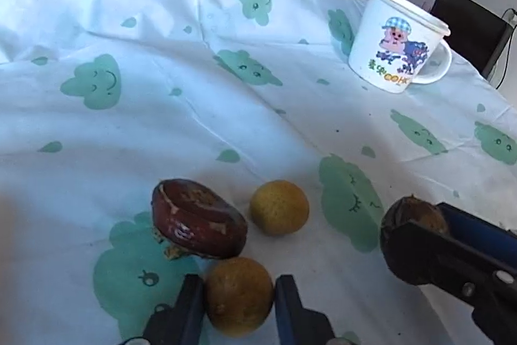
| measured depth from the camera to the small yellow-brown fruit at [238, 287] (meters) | 0.110 |
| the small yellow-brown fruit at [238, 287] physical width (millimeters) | 23 |
